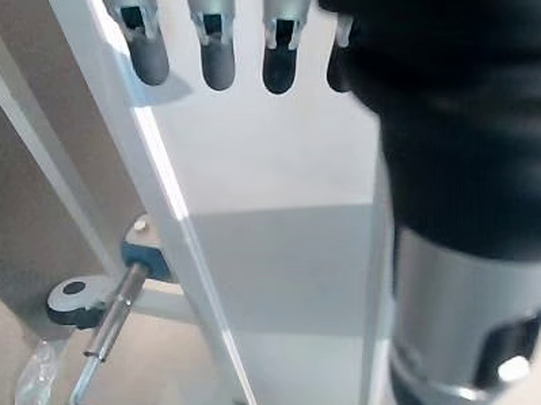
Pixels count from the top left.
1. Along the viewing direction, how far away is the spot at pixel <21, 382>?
70.1 centimeters
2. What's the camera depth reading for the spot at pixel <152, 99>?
20.6 centimeters
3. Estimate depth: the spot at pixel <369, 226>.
22.0 centimeters
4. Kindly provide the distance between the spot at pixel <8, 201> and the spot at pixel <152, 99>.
54.5 centimeters
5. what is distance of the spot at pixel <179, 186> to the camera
24.2 centimeters
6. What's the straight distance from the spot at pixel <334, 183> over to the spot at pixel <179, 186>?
9.0 centimeters
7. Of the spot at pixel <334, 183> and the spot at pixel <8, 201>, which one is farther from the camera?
The spot at pixel <8, 201>
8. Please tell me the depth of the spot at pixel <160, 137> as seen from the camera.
22.1 centimeters
